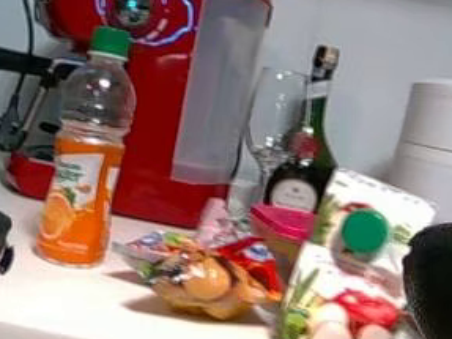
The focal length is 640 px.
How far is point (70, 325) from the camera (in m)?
0.387
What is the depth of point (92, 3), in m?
0.700
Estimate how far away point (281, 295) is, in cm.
42.6
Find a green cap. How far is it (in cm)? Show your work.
Position in the image: (111, 41)
Opposite edges: (91, 37), (128, 46)
Apparent size = √((128 - 91)² + (46 - 37)²) = 38 px
Actual size ≈ 3.0 cm
Depth = focal length × actual size / apparent size = 640 × 3.0 / 38 = 50.5 cm
